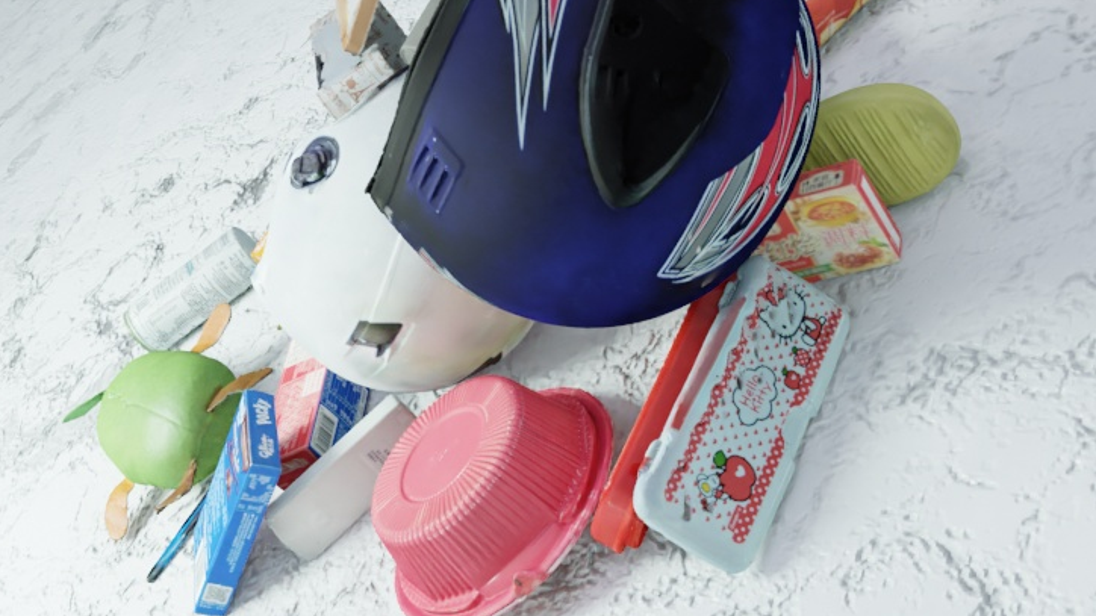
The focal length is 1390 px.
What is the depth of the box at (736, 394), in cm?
85.5
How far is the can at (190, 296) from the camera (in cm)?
138.8
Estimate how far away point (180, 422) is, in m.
1.170
